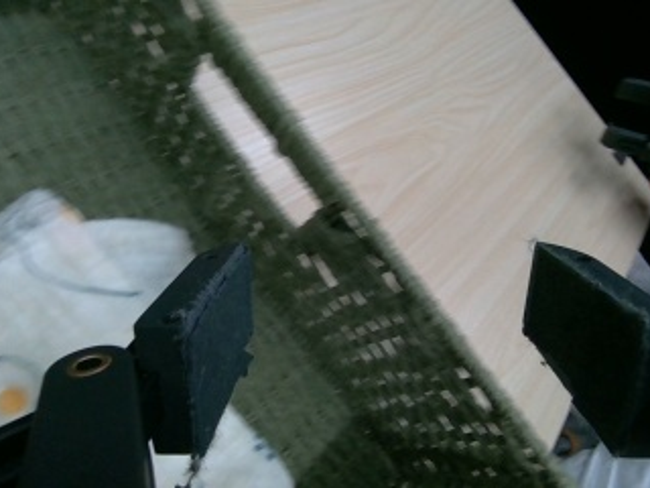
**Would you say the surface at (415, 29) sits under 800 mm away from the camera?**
yep

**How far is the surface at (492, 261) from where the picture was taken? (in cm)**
36.8 cm

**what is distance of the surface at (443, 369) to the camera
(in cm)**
17.6 cm

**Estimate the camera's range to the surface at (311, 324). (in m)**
0.242 m

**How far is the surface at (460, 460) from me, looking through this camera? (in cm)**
20.1 cm

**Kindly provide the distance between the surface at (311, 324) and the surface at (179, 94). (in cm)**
13.3 cm

